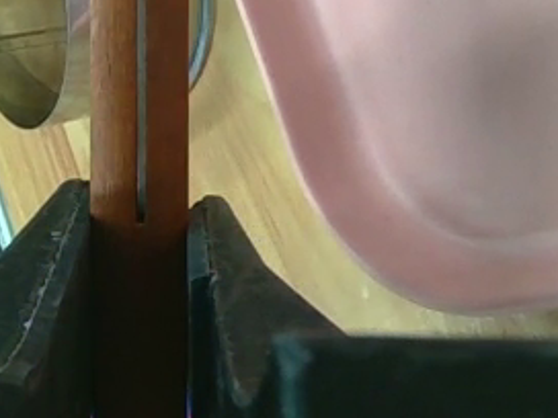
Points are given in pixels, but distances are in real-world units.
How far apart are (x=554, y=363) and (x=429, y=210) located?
0.129m

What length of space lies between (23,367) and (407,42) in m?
0.103

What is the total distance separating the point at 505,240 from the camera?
15.3 cm

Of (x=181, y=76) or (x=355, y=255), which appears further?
(x=355, y=255)

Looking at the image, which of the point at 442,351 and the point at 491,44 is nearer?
the point at 442,351

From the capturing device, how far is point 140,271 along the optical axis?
4.23 inches

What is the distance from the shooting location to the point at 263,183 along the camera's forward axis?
20.3 cm

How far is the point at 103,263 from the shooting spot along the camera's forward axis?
0.384 ft

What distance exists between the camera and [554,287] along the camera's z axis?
137 millimetres

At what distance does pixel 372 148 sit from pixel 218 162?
0.055 metres

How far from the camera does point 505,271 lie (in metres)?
0.150

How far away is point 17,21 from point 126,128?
0.136m

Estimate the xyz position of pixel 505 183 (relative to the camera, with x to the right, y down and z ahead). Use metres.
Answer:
(0.037, -0.005, 0.150)

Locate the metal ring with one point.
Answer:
[25, 19]

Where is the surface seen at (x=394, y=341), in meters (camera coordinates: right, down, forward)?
(0.004, 0.005, 0.036)

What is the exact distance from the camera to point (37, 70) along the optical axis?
9.36 inches

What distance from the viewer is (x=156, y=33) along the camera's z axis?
0.115 metres

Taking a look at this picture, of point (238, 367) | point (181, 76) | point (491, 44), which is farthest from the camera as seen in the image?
point (491, 44)
